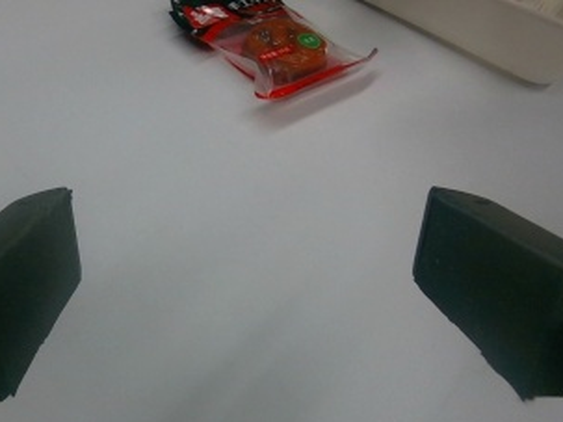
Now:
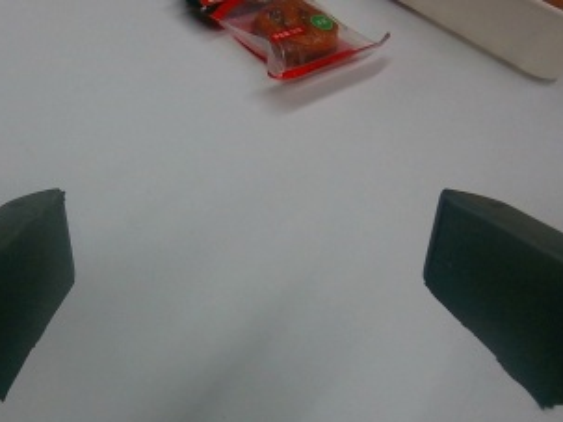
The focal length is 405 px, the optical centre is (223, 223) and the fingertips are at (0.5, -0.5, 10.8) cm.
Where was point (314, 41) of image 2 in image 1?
[302, 60]
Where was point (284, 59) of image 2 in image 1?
[272, 78]
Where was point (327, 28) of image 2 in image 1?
[315, 47]
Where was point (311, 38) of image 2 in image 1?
[298, 56]
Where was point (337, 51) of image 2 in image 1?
[325, 67]
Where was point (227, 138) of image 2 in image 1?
[217, 157]
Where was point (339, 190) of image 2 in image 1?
[328, 203]
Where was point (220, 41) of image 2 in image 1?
[211, 62]
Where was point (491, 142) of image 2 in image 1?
[484, 149]
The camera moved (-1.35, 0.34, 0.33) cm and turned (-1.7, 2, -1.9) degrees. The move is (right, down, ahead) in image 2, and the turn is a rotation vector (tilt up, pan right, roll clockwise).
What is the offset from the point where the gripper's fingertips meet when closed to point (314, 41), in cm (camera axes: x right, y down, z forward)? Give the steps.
Match in image 1: (302, 60)
Lens distortion: small
With the camera's turn undone = (302, 60) rotated by (1.7, -2, 1.9) degrees = (294, 49)
Disparity in x = 294 − 314 = -20 px
Pixels from centre = 294 − 223 = 71 px
Depth = (focal length × move right − pixels from centre × move ahead) / disparity = (405 × (-1.35) − 71 × 0.33) / (-20) = (-546.75 − 23.43) / (-20) = -570.18 / (-20) = 28.5 cm
Right of the camera = (x − centre x) × depth / focal length = (314 − 223) × 28.5 / 405 = 6.4 cm
Down from the camera = (y − centre y) × depth / focal length = (41 − 223) × 28.5 / 405 = -12.8 cm
Offset = (right, down, depth) − fingertips = (6.4, -12.8, 28.5) − (0.5, -0.5, 10.8) = (5.9, -12.3, 17.7) cm
Is that point where the fingertips would close? no
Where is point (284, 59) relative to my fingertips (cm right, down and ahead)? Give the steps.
Match in image 1: (272, 78)
Lens distortion: small
With the camera's turn undone = (272, 78) rotated by (1.7, -2, 1.9) degrees = (263, 66)
Disparity in x = 263 − 284 = -21 px
Pixels from centre = 263 − 223 = 40 px
Depth = (focal length × move right − pixels from centre × move ahead) / disparity = (405 × (-1.35) − 40 × 0.33) / (-21) = (-546.75 − 13.2) / (-21) = -559.95 / (-21) = 26.7 cm
Right of the camera = (x − centre x) × depth / focal length = (284 − 223) × 26.7 / 405 = 4.0 cm
Down from the camera = (y − centre y) × depth / focal length = (59 − 223) × 26.7 / 405 = -10.8 cm
Offset = (right, down, depth) − fingertips = (4.0, -10.8, 26.7) − (0.5, -0.5, 10.8) = (3.5, -10.3, 15.9) cm
Is that point where the fingertips would close? no
